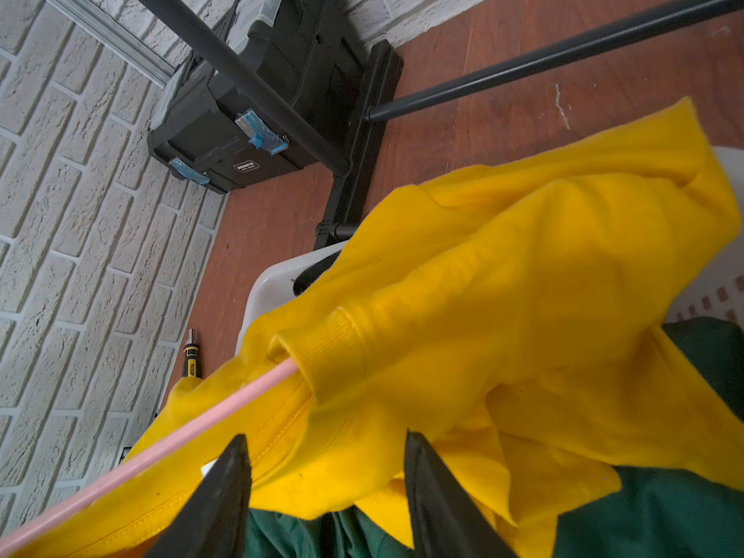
the yellow t-shirt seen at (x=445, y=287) left/right of gripper = right
Wrist image vertical direction from the gripper's centerline for the yellow t-shirt = up
